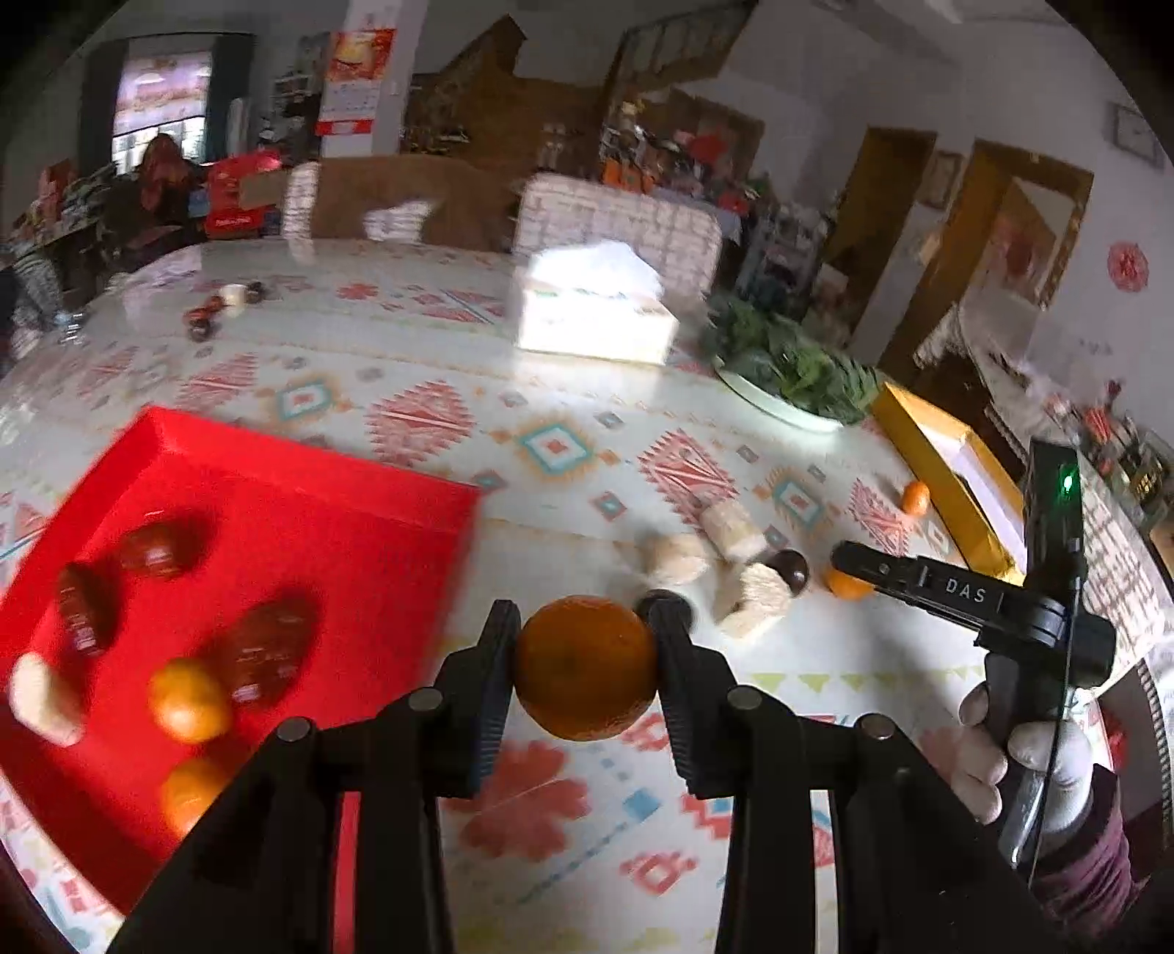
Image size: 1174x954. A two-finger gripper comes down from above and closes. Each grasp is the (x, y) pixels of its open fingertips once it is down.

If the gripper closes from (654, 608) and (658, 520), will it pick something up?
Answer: Yes

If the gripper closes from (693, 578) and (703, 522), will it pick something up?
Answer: No

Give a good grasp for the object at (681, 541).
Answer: [[644, 540], [698, 594]]

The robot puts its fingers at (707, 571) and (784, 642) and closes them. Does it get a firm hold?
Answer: Yes

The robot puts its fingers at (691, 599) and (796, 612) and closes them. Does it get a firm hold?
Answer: Yes

